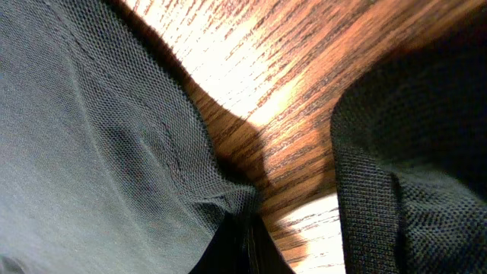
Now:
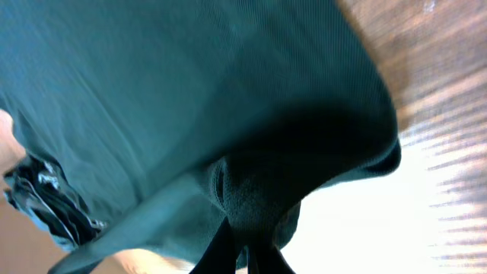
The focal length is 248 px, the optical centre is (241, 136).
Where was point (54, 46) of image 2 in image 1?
out of view
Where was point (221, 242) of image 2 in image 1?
on the gripper
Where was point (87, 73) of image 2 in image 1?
out of view
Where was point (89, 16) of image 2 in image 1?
out of view
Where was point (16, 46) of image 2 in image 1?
out of view
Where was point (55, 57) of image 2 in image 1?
out of view
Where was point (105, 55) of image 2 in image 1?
out of view
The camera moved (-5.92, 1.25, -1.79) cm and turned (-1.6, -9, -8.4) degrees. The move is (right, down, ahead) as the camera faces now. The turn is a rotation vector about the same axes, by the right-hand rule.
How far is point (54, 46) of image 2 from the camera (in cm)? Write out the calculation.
Match in image 1: out of view, so can't triangulate
Estimated depth ≈ 22.3 cm
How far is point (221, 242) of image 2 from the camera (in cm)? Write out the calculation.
Match in image 1: it moves with the camera, so can't triangulate
Estimated depth ≈ 7.0 cm
